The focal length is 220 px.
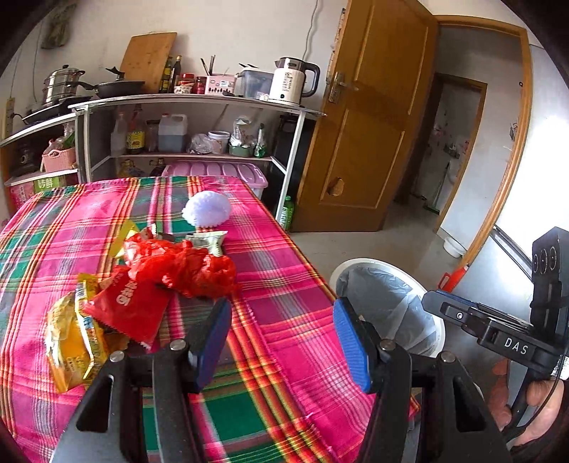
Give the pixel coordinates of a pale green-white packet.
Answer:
(208, 242)

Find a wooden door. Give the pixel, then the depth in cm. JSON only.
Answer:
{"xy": [373, 135], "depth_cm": 112.0}

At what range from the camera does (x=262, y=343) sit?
0.185 m

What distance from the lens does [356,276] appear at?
41.5 centimetres

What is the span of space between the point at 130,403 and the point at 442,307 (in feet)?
0.673

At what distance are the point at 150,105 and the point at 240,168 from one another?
0.684 meters

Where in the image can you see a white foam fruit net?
[206,208]

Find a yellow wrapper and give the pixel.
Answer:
[71,342]

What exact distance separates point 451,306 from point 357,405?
0.115 meters

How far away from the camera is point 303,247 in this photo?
125.9 centimetres

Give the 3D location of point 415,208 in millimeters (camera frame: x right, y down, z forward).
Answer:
(1897, -516, 2659)

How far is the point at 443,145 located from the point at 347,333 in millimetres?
3745

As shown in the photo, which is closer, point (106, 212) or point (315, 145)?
point (106, 212)

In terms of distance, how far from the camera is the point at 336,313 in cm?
11.1

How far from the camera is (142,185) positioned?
15.51 inches

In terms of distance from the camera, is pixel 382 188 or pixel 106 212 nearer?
pixel 106 212

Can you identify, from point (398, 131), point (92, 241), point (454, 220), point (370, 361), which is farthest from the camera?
point (454, 220)

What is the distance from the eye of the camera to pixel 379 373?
0.062 metres

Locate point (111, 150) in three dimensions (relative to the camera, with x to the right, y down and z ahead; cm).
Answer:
(-93.5, -52.1, 85.4)

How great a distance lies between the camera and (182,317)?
18.8cm

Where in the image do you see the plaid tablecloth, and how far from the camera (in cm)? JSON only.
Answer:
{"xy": [285, 285], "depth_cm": 25.9}

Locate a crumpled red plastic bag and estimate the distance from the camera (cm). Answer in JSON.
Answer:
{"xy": [185, 264], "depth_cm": 18.5}

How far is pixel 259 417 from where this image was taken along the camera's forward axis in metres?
0.128
